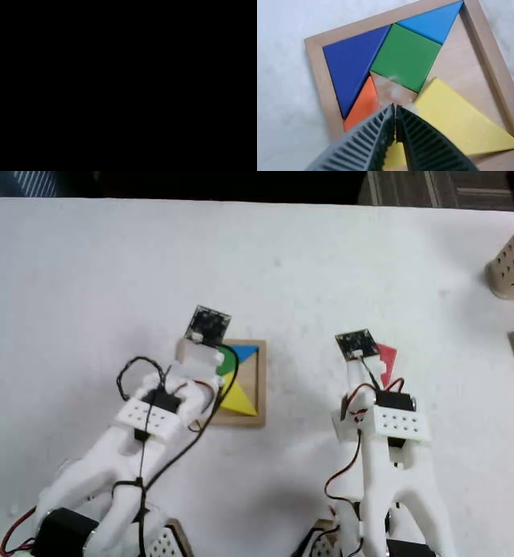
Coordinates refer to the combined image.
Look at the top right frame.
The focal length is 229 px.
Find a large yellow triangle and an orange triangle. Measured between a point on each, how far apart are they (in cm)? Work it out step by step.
Large yellow triangle: at (462, 119), depth ≈ 13.3 cm
Orange triangle: at (362, 108), depth ≈ 13.8 cm
Gap across the image ≈ 5.9 cm
Depth gap = 13.8 - 13.3 = 0.5 cm
Distance = √(gap across the image² + depth gap²) = √(5.9² + 0.5²) = 5.9 cm
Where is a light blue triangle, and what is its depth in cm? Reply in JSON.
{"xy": [433, 21], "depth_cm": 14.5}
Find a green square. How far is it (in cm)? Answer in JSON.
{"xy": [406, 56], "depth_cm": 14.2}
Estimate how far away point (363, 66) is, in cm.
14.2
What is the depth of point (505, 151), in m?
0.14
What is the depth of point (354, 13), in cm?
15.6
